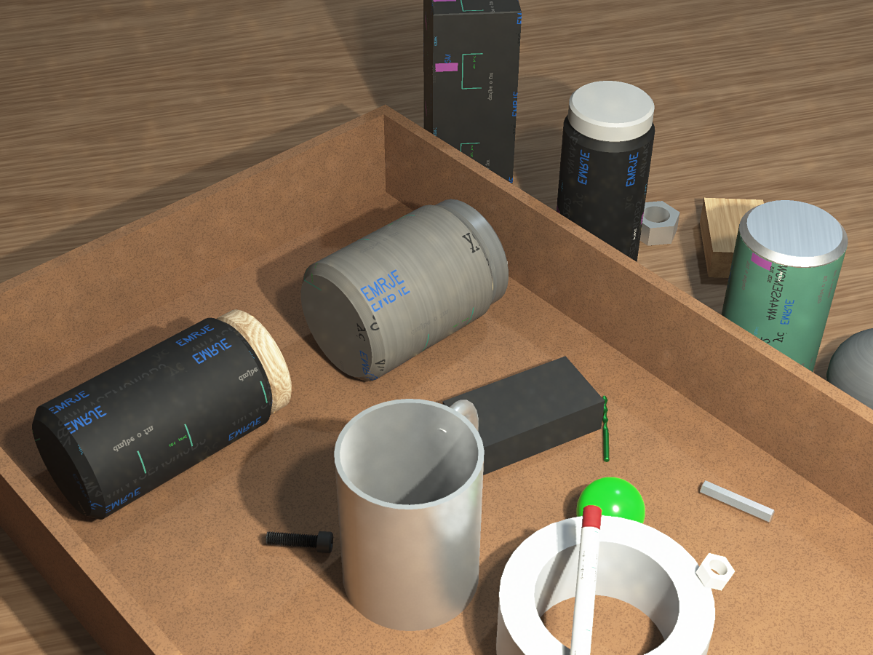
- The can @ column 786, row 276 is how far from the camera? Give it in millimetres. No need to be exact.
- The can @ column 786, row 276 lies at roughly 789 mm from the camera.
- closer to camera: the jar @ column 161, row 412 or pixel column 619, row 325?
- Of the jar @ column 161, row 412 and pixel column 619, row 325, the camera is closer to the jar @ column 161, row 412.
- Q: distance between the jar @ column 161, row 412 and pixel column 379, row 546? Give it in millimetres. No need to be exact.
- The 3D distance between the jar @ column 161, row 412 and pixel column 379, row 546 comes to 165 mm.
- Find out if pixel column 254, row 471 is farther than 1000 mm from the camera
- no
- Give me the range from the camera to the bolt @ column 303, row 540. Give it in millimetres. No need to be exact.
- The estimated depth of the bolt @ column 303, row 540 from the camera is 760 mm.
- how far away is pixel column 593, row 351 from the camera in this shot
Give it in millimetres. No need to be exact.
- The estimated depth of pixel column 593, row 351 from the camera is 894 mm.
- How far does pixel column 379, row 546 lie from the point of view of this shot? Give it in millimetres. No need to be exact.
- Seen from the camera, pixel column 379, row 546 lies at a depth of 679 mm.
